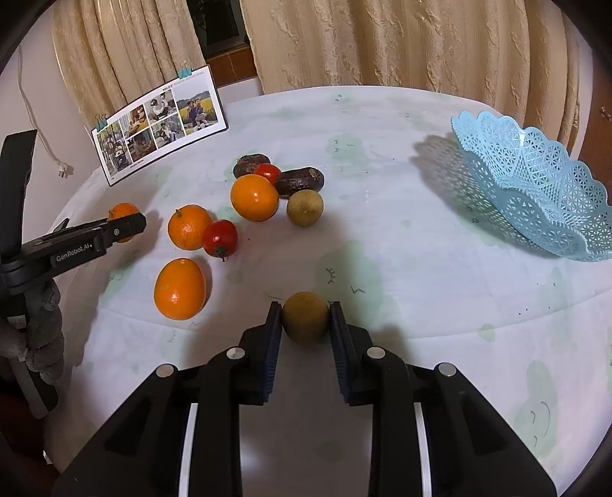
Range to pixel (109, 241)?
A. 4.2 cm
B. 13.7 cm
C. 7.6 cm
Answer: B. 13.7 cm
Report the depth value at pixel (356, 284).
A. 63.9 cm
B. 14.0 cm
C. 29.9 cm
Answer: B. 14.0 cm
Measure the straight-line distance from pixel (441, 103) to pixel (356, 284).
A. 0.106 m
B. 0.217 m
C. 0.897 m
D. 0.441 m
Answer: D. 0.441 m
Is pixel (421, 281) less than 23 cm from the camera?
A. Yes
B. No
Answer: A. Yes
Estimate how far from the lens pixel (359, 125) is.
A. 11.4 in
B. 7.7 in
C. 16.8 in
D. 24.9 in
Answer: A. 11.4 in
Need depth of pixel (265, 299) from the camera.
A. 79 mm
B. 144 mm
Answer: B. 144 mm
